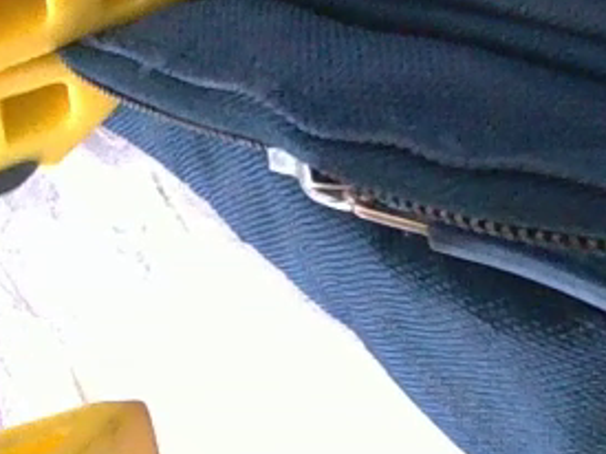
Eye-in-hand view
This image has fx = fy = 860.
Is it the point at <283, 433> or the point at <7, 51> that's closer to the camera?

The point at <7, 51>

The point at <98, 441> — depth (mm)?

89 mm

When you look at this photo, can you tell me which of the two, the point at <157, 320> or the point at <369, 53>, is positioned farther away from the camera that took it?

The point at <157, 320>

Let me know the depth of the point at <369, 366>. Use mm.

181 mm

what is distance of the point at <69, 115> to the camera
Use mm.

131 mm

